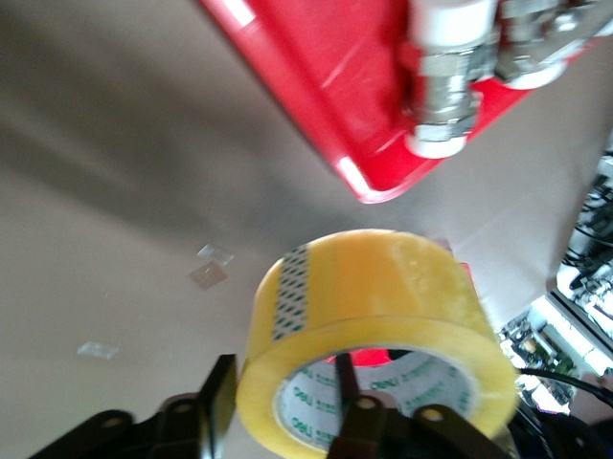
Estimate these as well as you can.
Query: Between the tape at (374, 277) and the point at (28, 189), how far is it, in cm? Reply in plain English.
Result: 18.1 centimetres
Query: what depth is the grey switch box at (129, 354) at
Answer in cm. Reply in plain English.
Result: The camera can't see the grey switch box from here.
